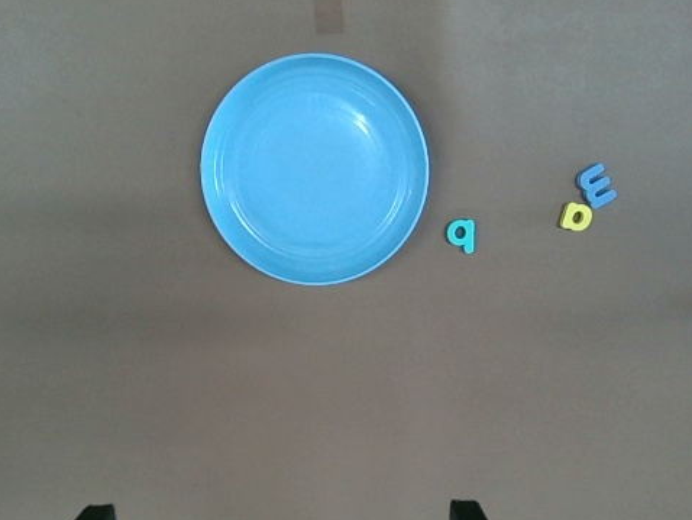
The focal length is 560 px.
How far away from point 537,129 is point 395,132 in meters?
0.127

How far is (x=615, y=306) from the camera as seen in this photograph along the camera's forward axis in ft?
1.821

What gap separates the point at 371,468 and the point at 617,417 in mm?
263

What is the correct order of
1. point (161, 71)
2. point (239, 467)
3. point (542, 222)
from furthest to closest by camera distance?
point (239, 467) → point (542, 222) → point (161, 71)

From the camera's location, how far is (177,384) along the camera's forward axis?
560 millimetres

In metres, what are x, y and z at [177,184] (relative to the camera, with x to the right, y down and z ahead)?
(-0.154, -0.068, 0.512)

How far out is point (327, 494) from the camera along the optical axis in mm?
596

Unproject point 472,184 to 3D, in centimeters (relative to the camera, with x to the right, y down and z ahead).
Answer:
(11.5, -6.8, 52.3)

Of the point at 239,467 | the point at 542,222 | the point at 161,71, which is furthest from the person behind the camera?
the point at 239,467

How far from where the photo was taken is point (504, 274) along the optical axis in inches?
21.43

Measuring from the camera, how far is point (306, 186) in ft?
1.685

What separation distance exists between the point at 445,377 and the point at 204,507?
0.988 ft

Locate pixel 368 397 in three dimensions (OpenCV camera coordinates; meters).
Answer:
(0.023, 0.142, 0.569)

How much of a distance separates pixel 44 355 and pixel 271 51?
370 millimetres

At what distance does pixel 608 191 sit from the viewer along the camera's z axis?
20.67 inches

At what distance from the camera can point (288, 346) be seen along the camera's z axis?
1.816 feet

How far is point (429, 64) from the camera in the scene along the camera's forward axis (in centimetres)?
49.7

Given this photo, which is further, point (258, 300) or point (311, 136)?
point (258, 300)

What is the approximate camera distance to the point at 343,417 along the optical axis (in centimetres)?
57.4

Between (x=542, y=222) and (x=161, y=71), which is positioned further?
(x=542, y=222)

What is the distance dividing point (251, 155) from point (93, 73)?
0.152m

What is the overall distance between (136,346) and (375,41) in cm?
36.4

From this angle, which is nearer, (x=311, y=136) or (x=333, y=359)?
(x=311, y=136)
